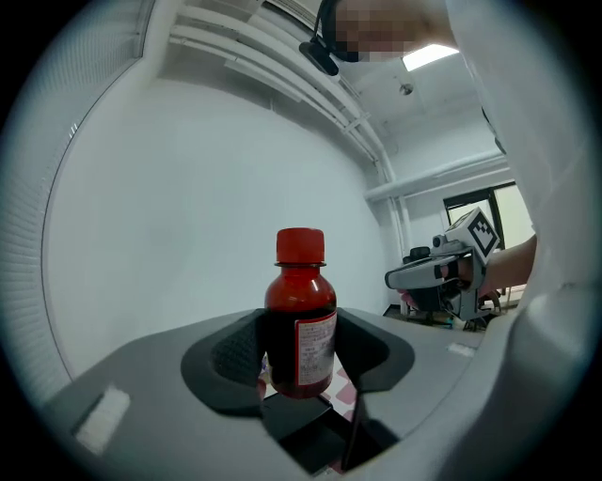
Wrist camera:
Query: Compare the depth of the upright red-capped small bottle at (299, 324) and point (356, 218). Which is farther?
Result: point (356, 218)
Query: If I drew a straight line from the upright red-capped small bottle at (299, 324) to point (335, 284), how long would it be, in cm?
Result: 120.1
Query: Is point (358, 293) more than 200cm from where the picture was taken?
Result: no
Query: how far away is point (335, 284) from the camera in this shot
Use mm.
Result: 1196
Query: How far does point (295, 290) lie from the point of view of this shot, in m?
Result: 0.094
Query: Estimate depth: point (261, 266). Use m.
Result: 0.788
